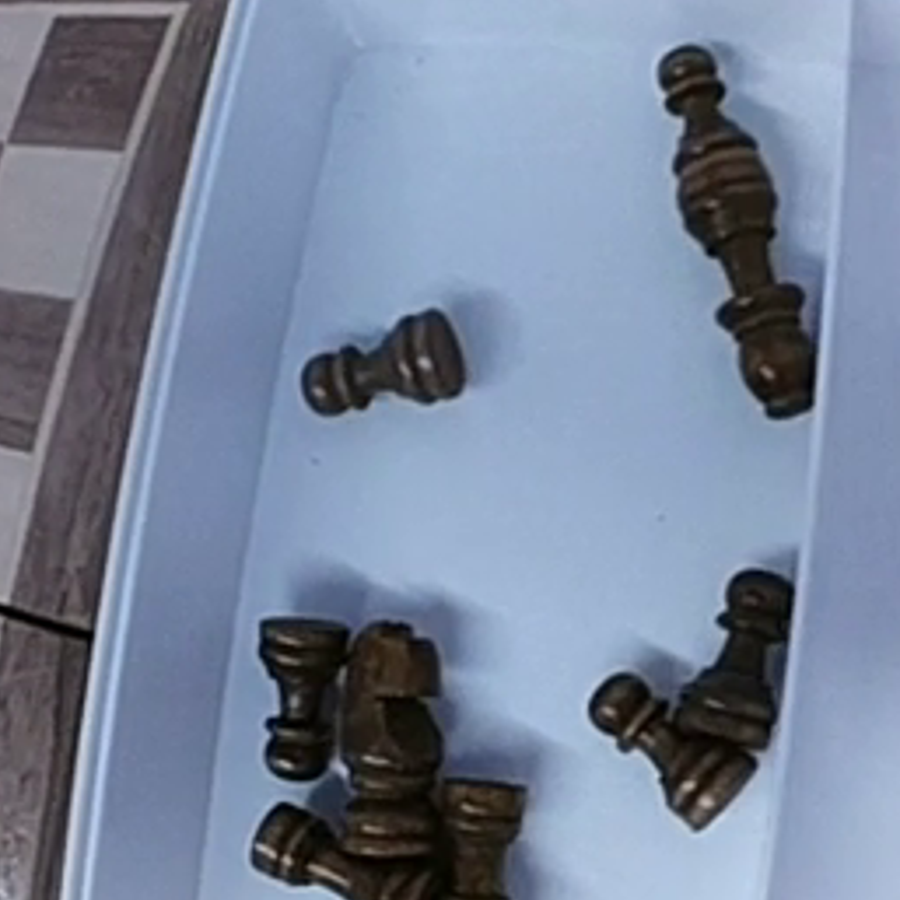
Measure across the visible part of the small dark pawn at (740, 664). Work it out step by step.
True size ~ 2.7 cm
Endpoints: (719, 736), (768, 572)
Apparent size = sqrt((768 - 719)**2 + (736 - 572)**2) = 171 px
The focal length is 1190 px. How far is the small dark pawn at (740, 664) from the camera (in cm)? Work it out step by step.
Distance = focal length * true size / apparent size = 1190 * 2.7 / 171 = 18.8 cm
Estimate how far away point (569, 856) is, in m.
0.187
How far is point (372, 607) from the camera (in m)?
0.203
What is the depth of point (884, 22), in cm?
19.5
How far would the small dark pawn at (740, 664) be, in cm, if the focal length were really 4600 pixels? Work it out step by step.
Distance = focal length * true size / apparent size = 4600 * 2.7 / 171 = 72.6 cm
